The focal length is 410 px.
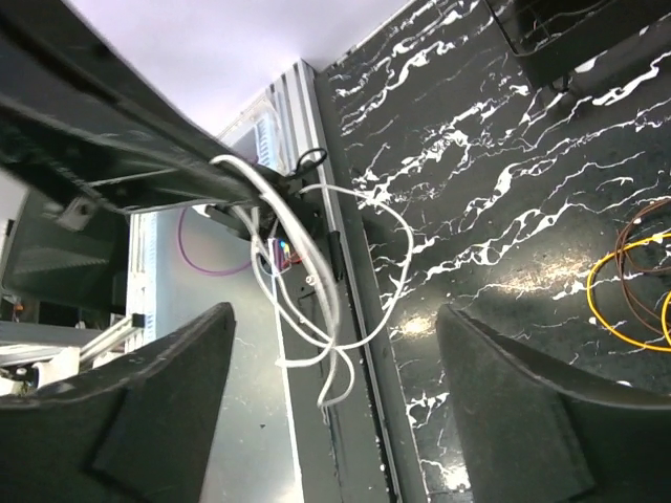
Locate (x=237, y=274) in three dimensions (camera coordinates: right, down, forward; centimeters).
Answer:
(-16.6, 2.9, 66.6)

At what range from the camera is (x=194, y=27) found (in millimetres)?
619

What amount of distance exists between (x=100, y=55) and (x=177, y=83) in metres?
0.621

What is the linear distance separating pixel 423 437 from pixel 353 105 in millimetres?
441

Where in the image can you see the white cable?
[315,272]

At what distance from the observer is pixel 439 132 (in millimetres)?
484

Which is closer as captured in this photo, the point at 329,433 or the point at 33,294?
the point at 329,433

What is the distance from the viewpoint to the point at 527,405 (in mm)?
77

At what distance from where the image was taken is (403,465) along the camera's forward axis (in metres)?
0.419

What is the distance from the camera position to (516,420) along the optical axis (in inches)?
3.24

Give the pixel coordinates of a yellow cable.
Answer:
(624, 304)

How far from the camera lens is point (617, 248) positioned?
1.114 ft

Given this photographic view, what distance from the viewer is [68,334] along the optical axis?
1852 millimetres

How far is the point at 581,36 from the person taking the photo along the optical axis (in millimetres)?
346

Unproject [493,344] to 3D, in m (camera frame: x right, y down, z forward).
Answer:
(0.038, 0.022, 0.101)

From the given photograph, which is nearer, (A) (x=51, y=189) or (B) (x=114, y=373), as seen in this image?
(B) (x=114, y=373)

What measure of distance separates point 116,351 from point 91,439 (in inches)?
36.48

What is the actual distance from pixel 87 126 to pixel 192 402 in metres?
0.115

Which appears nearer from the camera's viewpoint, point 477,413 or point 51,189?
point 477,413
